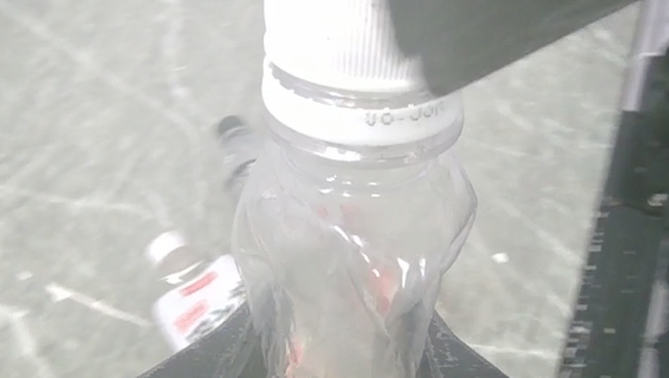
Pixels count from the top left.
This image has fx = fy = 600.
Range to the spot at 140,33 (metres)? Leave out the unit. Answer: 0.678
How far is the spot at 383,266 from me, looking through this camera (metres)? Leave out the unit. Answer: 0.097
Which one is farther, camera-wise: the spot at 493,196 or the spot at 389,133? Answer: spot at 493,196
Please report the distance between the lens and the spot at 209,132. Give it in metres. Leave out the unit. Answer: 0.609
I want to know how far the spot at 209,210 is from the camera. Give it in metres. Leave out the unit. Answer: 0.563
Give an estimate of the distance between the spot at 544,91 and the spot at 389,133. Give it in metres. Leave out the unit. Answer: 0.599
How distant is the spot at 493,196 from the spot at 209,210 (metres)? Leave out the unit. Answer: 0.268
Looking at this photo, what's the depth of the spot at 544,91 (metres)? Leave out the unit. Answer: 0.633
